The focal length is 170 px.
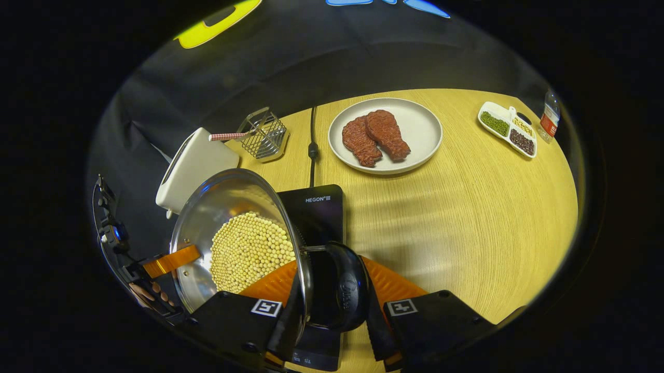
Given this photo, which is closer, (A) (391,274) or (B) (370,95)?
(A) (391,274)

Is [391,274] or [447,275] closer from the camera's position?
[391,274]

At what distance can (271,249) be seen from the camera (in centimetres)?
17.6

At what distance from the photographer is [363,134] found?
0.269 meters

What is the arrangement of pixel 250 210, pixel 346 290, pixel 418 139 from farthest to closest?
pixel 418 139 → pixel 250 210 → pixel 346 290

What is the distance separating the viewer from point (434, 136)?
0.746 feet

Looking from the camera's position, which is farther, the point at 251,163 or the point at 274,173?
the point at 251,163

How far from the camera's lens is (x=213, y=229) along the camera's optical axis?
21.4 cm

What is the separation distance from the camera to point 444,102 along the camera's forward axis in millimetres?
278

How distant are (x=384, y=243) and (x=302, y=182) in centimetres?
17.6

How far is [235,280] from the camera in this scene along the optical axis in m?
0.167

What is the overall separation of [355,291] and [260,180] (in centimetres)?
12.7

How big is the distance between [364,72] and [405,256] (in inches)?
17.76

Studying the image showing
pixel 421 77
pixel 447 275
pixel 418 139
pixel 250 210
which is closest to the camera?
pixel 447 275

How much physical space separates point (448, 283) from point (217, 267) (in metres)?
0.328

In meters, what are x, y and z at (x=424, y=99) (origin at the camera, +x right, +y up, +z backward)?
(0.219, 0.250, -0.302)

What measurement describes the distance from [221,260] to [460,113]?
554 millimetres

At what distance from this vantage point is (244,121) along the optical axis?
0.311m

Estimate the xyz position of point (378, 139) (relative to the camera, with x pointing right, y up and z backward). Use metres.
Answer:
(0.072, 0.093, -0.246)

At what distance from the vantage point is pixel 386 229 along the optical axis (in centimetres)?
20.2

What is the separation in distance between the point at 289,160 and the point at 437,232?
0.971 ft

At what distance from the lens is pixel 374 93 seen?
0.371 metres

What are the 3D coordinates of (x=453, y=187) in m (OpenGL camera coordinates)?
(0.172, 0.006, -0.194)
